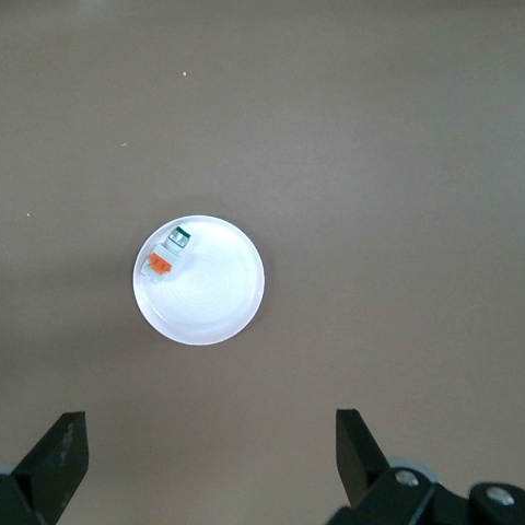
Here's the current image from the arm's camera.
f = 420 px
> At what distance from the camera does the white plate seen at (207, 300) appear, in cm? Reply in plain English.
The white plate seen at (207, 300) is at a depth of 61.6cm.
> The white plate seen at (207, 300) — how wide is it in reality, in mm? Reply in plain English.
For the white plate seen at (207, 300), the width is 185mm.
